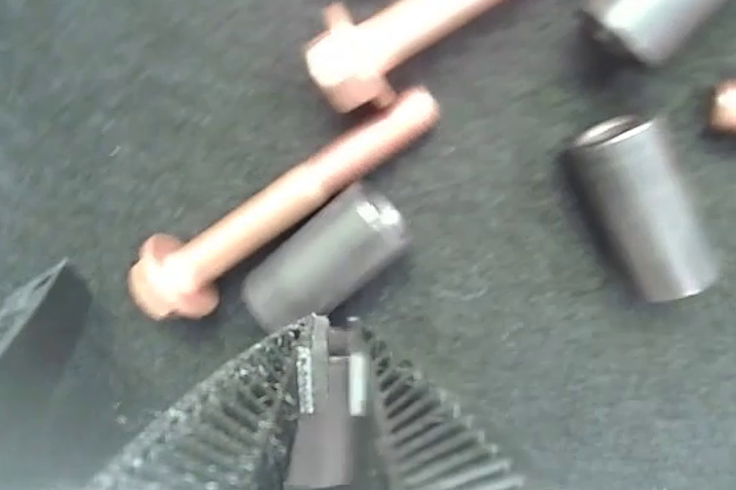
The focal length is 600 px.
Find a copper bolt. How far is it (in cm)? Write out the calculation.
Location: (286, 200)
Edges: (135, 300), (403, 147)
Size in pixels = √((403 - 135)² + (300 - 147)²) = 309 px
Real size ≈ 7.3 cm
Depth = focal length × real size / size in pixels = 600 × 7.3 / 309 = 14.2 cm
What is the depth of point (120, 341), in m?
0.163
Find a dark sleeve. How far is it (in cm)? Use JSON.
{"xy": [325, 437], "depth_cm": 13.3}
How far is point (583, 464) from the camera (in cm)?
14.9
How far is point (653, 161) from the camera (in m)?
0.111
